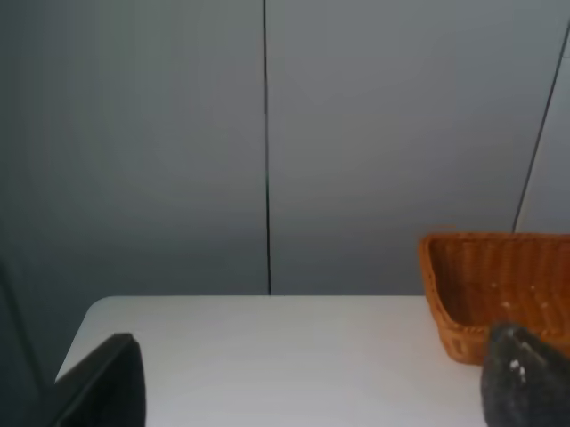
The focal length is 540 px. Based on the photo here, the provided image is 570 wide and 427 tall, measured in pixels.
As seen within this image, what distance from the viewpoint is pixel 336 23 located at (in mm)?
665

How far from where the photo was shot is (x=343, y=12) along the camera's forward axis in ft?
2.161

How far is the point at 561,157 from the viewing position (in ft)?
2.602

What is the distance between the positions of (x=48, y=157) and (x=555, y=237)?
69.5 centimetres

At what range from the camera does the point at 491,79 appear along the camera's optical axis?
72.7cm

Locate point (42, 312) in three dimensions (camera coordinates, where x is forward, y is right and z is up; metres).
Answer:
(0.899, -0.397, -0.168)

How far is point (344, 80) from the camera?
0.708 metres

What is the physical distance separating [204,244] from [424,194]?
1.132ft

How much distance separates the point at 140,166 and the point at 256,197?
0.171m

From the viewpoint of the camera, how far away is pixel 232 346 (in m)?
0.656

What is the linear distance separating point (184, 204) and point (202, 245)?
8.0cm

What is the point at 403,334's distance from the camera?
677 millimetres

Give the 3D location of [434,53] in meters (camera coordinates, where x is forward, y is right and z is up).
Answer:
(0.703, 0.193, 0.202)

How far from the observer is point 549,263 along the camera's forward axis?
2.451ft

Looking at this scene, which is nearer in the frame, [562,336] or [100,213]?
[562,336]

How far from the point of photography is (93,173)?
2.489 ft

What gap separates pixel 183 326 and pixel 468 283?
39.6 cm

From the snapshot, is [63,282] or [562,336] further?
[63,282]

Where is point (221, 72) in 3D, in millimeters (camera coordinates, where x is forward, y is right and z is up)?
(687, -79, 175)

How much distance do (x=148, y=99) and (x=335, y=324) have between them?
0.376 metres
